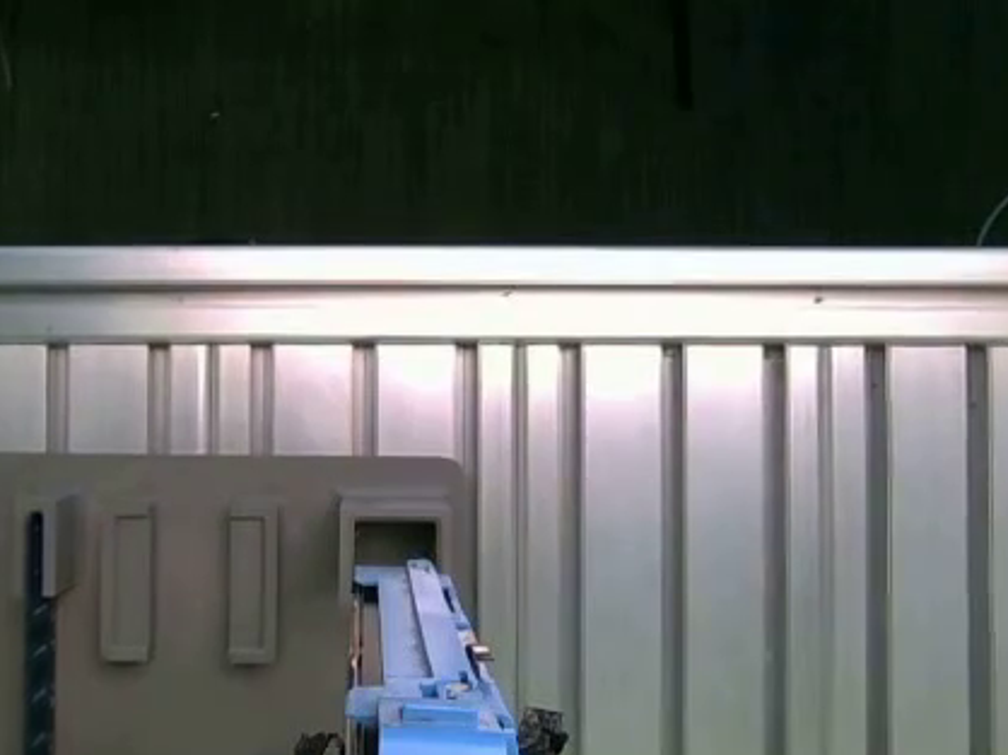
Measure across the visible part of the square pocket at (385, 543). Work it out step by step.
Real size ≈ 4.0 cm
Edges: (338, 546), (451, 540)
Apparent size = √((451 − 338)² + (546 − 540)²) = 113 px
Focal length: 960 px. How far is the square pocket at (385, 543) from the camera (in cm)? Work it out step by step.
Distance from the camera = focal length × real size ÷ apparent size = 960 × 4.0 ÷ 113 = 34.0 cm
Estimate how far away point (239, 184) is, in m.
1.182
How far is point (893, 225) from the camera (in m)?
1.183
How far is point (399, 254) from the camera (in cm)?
36.9
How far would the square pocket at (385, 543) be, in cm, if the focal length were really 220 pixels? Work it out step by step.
Distance from the camera = focal length × real size ÷ apparent size = 220 × 4.0 ÷ 113 = 7.8 cm
